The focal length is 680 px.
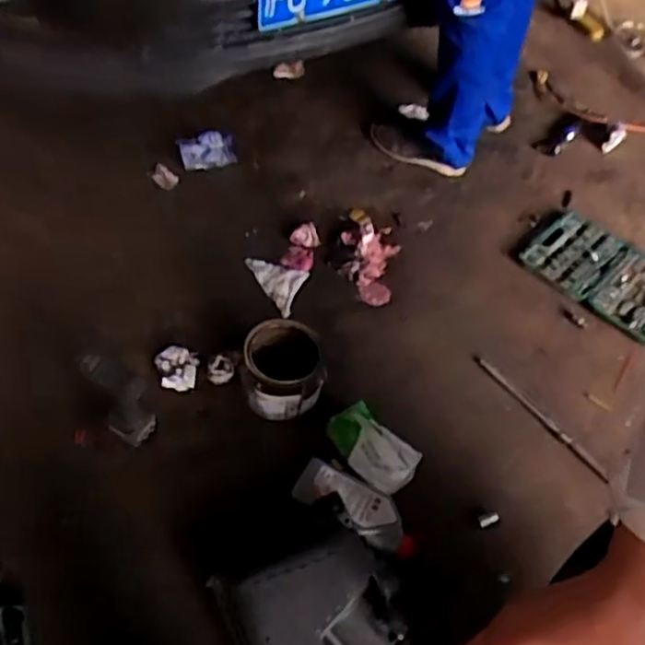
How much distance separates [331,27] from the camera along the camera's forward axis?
63.97 inches

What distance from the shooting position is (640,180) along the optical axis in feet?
6.043

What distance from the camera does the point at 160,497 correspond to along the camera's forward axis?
4.243ft

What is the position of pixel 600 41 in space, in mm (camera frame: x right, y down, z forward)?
(969, -982, 2365)

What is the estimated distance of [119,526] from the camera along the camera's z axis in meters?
1.243

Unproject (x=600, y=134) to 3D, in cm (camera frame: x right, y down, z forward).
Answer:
(80.4, -54.5, 196.2)

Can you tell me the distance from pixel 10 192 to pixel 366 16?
100.7cm

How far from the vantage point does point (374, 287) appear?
63.59 inches

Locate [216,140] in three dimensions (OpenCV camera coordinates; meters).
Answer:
(-0.288, -0.493, 1.836)

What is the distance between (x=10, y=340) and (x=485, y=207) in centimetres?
118.5

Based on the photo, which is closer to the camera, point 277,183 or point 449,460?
point 449,460

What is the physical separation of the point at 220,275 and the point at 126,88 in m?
0.489

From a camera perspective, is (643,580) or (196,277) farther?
(196,277)

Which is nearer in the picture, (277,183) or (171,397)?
(171,397)

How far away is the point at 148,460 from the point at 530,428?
2.534 feet

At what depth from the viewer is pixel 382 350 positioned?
1.530m

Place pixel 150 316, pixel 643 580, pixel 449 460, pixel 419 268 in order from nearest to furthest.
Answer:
pixel 643 580, pixel 449 460, pixel 150 316, pixel 419 268

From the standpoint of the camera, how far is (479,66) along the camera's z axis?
164.3 centimetres

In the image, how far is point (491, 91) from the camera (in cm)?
174.4

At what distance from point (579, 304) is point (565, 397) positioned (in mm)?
272

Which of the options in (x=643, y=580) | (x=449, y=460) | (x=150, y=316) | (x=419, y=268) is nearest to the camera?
(x=643, y=580)

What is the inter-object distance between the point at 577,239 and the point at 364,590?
42.88 inches

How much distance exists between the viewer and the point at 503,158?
1.903m
